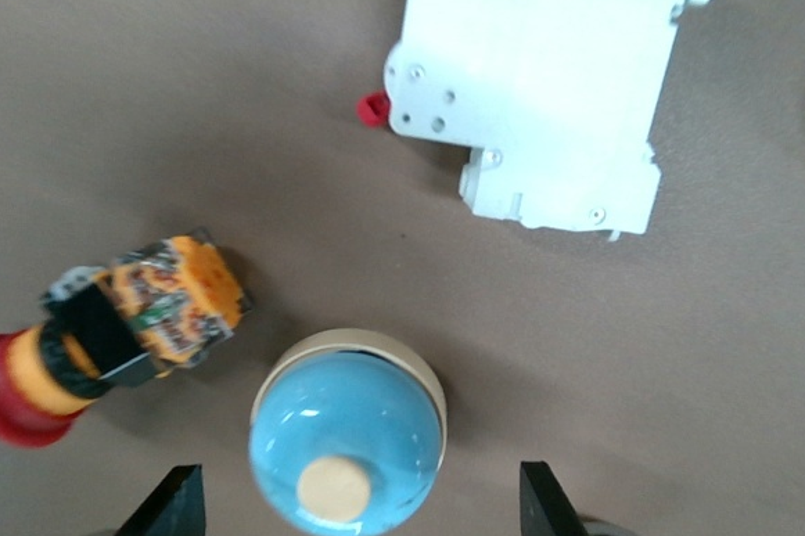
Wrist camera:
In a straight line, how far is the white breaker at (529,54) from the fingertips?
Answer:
125 mm
